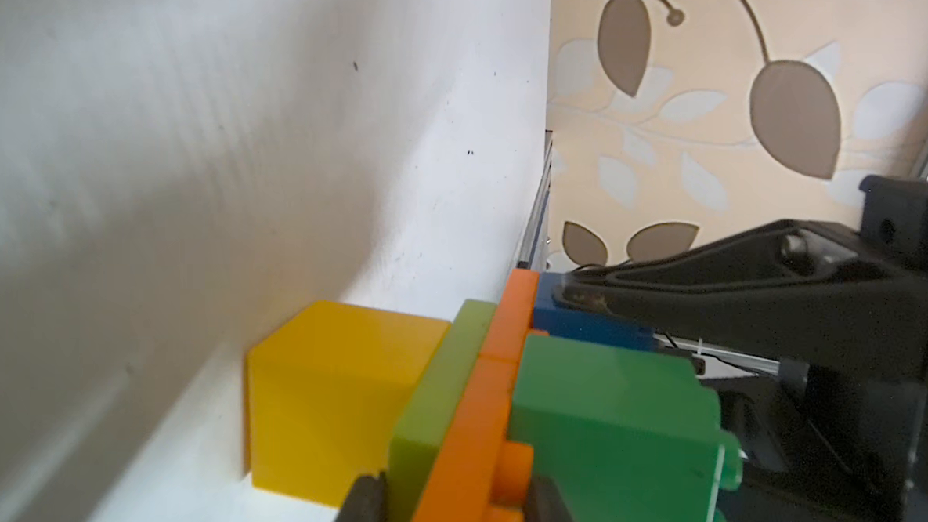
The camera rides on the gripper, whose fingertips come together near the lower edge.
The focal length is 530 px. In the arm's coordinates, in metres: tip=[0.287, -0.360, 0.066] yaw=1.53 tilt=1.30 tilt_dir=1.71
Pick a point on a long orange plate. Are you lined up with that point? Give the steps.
Long orange plate: pixel (460, 470)
Spot straight below the gripper: (215, 446)
Offset right in the image ≈ -0.010 m, ignoring height (the point only appears right of the landing spot because of the viewpoint)
Offset up in the image ≈ 0.017 m, ignoring height (the point only appears below the landing spot because of the viewpoint)
Image right, in the arm's axes = (cos(yaw), sin(yaw)) = (cos(1.53), sin(1.53)) = (0.041, 0.999)
Image up, in the arm's axes = (-sin(yaw), cos(yaw)) = (-0.999, 0.041)
Move = offset right × image right + offset up × image up = -0.010 × (0.041, 0.999) + 0.017 × (-0.999, 0.041) = (-0.017, -0.009) m
Target = tip + move = (0.287, -0.360) + (-0.017, -0.009) = (0.270, -0.369) m
Distance to move = √((-0.017)² + (-0.009)²) = 0.019 m
Lined up (within 0.02 m)? 0.019 < 0.02, so yes
